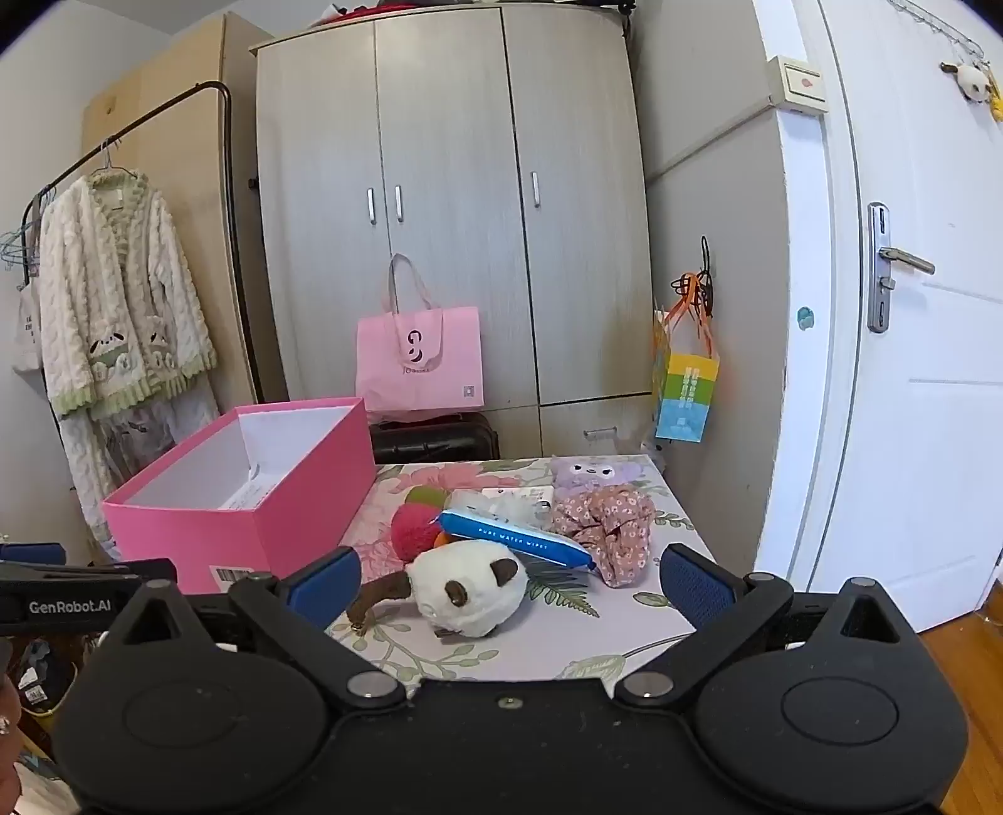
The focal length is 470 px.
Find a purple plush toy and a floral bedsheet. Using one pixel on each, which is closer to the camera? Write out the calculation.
Purple plush toy: pixel (576, 476), depth ≈ 48.9 cm
Floral bedsheet: pixel (572, 626), depth ≈ 32.9 cm
Depths: 32.9 < 48.9
Closer: floral bedsheet
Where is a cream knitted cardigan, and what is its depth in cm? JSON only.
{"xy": [126, 338], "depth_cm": 85.5}
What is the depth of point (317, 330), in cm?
116.0
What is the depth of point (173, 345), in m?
1.050
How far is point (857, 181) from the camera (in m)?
0.510
